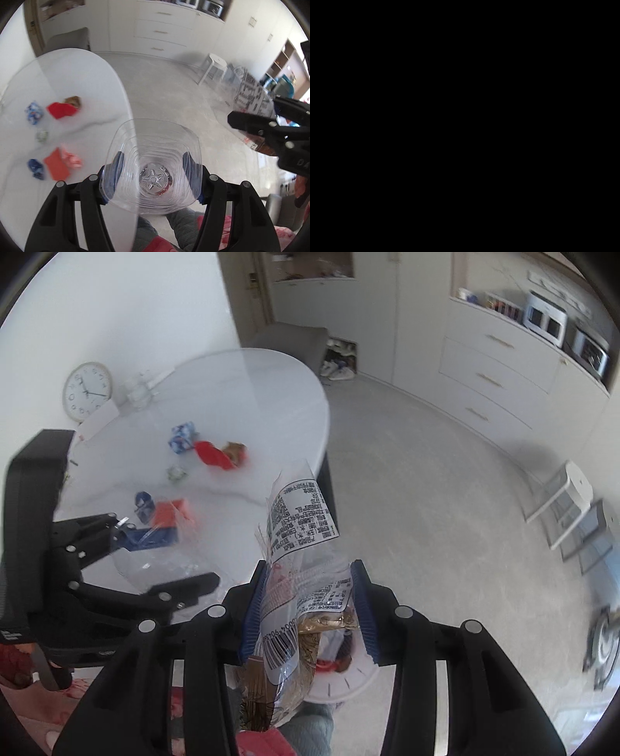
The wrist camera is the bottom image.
Prompt: The surface at [462, 393] is how far from the camera in mm? Roughly is fine. Number only.
Response: 1322

Prompt: For my depth test, please say which of the surface at [312, 468] and the white round table near [240, 384] is the farther object.
Response: white round table near [240, 384]

Prompt: Could you estimate how far the grey chair near [287, 343] is from the camera in mm? Roughly is fine. Number only.
Response: 691

